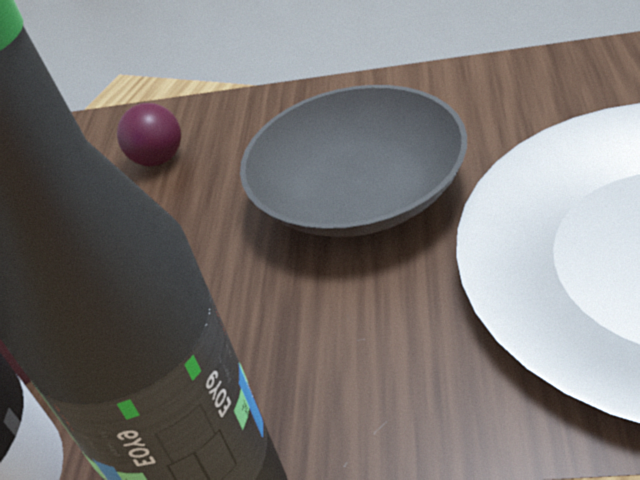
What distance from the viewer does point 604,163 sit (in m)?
0.416

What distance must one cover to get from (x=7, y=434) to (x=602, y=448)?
23.4 cm

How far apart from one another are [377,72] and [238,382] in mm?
325

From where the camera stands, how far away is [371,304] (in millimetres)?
387

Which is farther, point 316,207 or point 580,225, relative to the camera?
point 316,207

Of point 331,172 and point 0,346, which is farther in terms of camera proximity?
point 331,172

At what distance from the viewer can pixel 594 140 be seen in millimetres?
425

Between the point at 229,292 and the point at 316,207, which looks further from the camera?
the point at 316,207

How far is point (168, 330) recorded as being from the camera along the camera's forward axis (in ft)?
0.725

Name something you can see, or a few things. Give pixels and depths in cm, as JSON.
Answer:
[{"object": "ball", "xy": [149, 134], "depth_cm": 47.9}]

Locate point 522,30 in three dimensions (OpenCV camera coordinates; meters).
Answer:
(0.521, -0.539, 2.032)

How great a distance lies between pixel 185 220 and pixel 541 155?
204 mm

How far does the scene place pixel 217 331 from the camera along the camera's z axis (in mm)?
248

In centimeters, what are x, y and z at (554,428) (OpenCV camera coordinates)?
(9.5, 7.6, 31.9)

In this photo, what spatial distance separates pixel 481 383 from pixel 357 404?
5.4 cm

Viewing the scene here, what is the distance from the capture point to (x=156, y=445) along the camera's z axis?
0.242 meters

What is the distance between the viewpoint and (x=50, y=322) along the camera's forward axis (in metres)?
0.205

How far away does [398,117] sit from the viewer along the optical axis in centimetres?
46.7
